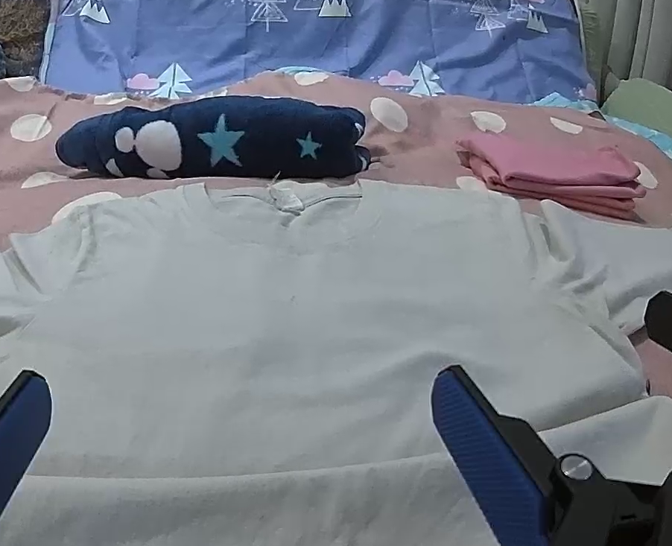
(1) Give a pixel on the rolled navy star blanket, and its distance along the optical axis in inches. Not visible? Then just say null.
Solution: (213, 138), 18.1 inches
